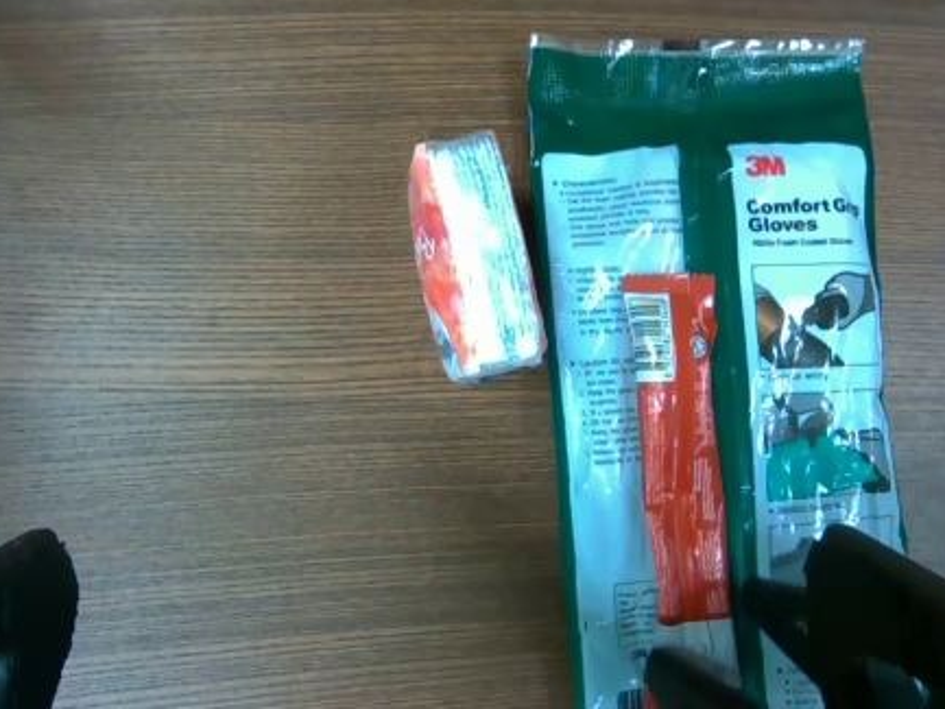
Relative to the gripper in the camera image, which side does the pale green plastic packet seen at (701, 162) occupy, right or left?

Right

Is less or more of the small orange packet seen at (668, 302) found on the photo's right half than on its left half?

More

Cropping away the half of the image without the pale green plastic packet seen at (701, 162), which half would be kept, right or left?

Right

